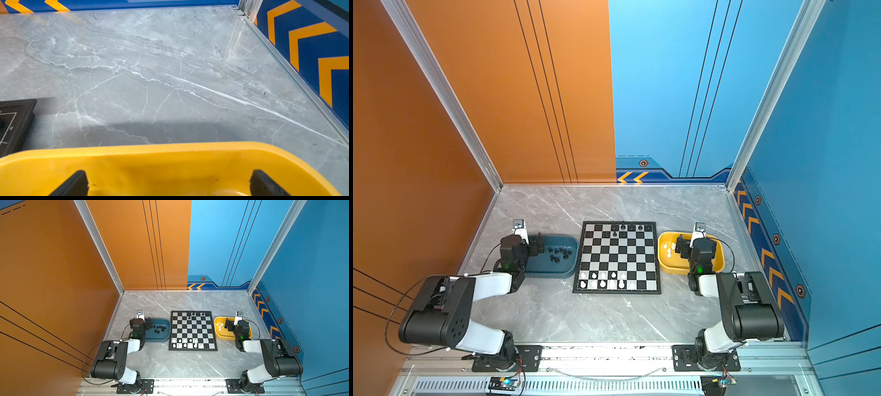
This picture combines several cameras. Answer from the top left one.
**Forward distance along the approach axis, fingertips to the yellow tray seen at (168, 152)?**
2.2 cm or so.

